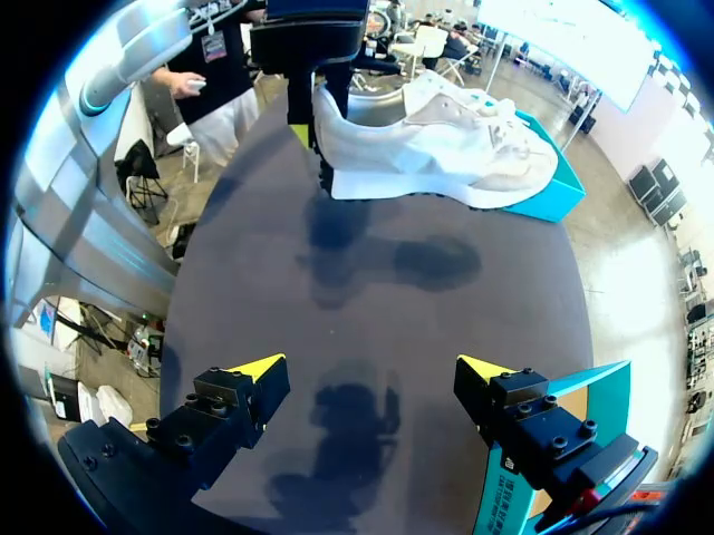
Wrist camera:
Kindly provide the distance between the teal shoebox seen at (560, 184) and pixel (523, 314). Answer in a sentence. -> The teal shoebox seen at (560, 184) and pixel (523, 314) are 311 millimeters apart.
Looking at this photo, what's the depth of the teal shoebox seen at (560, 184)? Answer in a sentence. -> The depth of the teal shoebox seen at (560, 184) is 376 millimeters.
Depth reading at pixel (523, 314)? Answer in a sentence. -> The scene depth at pixel (523, 314) is 398 millimeters.
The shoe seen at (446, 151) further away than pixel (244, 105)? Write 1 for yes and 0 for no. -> 0
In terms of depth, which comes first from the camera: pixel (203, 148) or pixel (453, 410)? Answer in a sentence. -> The nearer to the camera, of pixel (203, 148) and pixel (453, 410), is pixel (453, 410).
